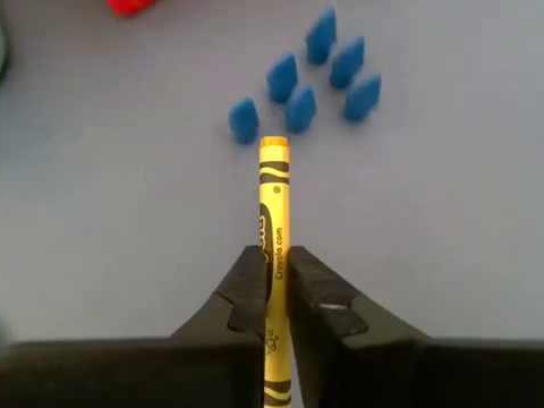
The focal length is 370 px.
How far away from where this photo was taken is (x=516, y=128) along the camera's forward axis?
148mm

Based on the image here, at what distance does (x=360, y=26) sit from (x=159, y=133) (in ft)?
0.314

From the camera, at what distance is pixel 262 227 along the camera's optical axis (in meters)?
0.104

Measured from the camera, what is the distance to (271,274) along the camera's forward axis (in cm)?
8.3

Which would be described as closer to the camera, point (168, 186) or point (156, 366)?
point (156, 366)

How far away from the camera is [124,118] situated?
0.149 meters

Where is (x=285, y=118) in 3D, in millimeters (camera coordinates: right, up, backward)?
(5, 34, -149)

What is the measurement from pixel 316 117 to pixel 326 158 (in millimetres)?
18

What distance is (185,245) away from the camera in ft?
0.453

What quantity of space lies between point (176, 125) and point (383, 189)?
0.281 ft

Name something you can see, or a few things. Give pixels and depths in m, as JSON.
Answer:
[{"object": "yellow crayon", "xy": [273, 194], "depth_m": 0.104}]

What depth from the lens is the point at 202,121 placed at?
14.9 cm

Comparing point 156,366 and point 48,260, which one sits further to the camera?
point 48,260

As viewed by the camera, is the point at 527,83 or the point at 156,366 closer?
the point at 156,366

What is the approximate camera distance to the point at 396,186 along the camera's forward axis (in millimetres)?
143

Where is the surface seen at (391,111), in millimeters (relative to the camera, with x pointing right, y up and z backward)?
(47, 37, -150)

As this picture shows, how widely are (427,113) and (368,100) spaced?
0.089 ft

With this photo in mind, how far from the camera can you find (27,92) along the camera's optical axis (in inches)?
5.99
